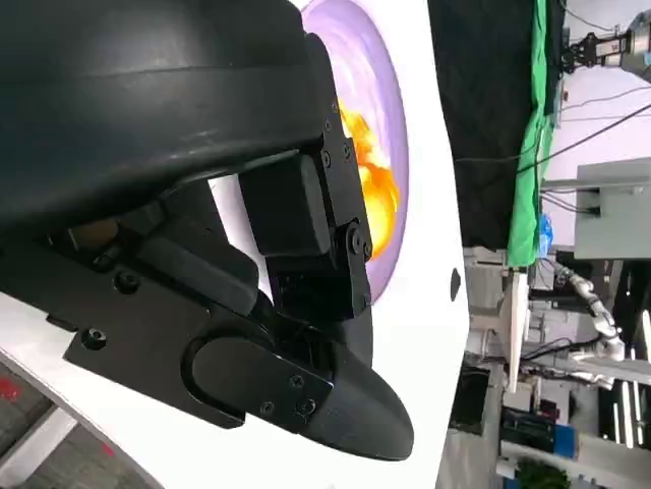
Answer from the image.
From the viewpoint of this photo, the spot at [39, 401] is 68 cm away.
